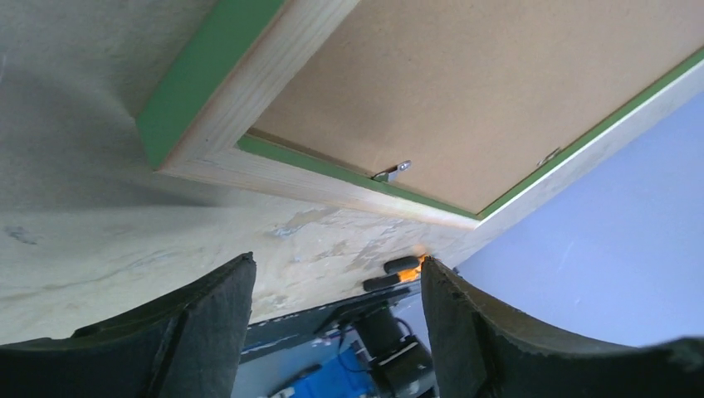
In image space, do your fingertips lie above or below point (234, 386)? above
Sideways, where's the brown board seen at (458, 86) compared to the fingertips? 5.1 cm to the right
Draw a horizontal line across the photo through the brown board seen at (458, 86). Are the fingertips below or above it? below
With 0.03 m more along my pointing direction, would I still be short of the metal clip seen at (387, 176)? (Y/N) Y
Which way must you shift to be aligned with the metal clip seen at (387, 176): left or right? right
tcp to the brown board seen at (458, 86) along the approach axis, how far 5.6 cm
